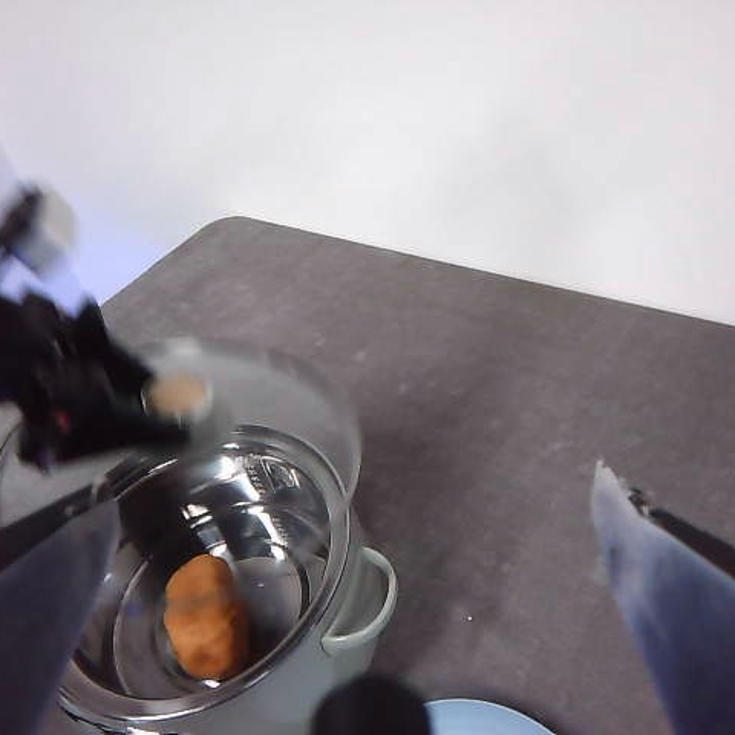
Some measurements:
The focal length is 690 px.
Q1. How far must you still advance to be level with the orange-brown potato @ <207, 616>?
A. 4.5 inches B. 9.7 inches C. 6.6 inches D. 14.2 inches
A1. B. 9.7 inches

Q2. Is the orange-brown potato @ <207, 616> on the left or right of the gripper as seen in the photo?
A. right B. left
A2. B. left

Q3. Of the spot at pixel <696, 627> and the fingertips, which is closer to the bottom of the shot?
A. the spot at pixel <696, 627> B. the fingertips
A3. A. the spot at pixel <696, 627>

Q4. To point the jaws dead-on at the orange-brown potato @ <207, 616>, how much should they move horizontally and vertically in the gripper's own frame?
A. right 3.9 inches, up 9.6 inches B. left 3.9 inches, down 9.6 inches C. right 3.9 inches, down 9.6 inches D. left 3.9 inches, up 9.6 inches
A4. B. left 3.9 inches, down 9.6 inches

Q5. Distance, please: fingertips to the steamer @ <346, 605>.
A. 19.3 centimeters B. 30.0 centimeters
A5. B. 30.0 centimeters

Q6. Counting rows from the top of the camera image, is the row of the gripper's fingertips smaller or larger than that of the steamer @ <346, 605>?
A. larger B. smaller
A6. B. smaller

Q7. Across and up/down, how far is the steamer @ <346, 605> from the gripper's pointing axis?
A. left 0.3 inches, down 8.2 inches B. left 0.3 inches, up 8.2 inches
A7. A. left 0.3 inches, down 8.2 inches

